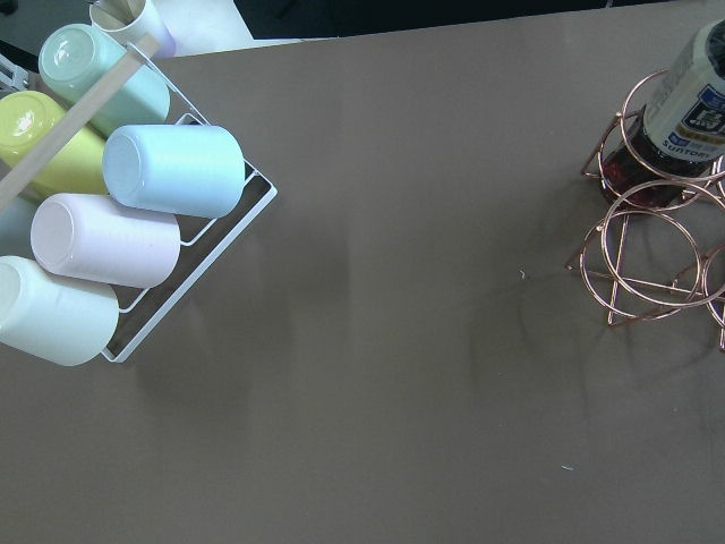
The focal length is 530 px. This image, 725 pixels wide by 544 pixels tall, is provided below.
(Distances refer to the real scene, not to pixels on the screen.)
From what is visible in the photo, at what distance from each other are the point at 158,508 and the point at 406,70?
0.479 metres

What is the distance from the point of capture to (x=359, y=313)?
1.593 ft

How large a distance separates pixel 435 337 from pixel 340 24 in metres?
0.377

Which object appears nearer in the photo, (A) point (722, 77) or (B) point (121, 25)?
(A) point (722, 77)

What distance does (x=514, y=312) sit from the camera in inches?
18.31

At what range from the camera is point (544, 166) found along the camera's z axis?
0.489m

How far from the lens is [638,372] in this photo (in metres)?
0.439

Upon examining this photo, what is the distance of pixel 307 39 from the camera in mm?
634

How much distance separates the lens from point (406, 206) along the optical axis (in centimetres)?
50.1

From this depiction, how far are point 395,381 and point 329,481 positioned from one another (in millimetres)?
103

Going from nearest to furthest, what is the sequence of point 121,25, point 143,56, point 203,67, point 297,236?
point 143,56, point 297,236, point 203,67, point 121,25

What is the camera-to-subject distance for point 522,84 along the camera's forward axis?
51.0cm

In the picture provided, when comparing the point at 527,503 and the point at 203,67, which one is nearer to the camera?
the point at 527,503

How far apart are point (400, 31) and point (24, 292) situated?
1.379ft

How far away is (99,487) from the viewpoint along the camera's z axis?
48.7cm

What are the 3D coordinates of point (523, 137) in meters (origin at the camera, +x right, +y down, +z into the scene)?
(0.152, -0.130, 0.498)

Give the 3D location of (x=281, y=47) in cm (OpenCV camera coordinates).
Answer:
(-8.7, -24.3, 56.1)

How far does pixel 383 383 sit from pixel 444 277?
0.364ft

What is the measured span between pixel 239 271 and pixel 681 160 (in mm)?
379

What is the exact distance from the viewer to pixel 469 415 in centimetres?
45.2

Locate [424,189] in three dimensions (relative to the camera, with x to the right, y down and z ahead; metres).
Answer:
(0.058, -0.081, 0.502)

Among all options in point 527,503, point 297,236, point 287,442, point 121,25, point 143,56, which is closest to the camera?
point 143,56

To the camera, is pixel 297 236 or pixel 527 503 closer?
pixel 527 503
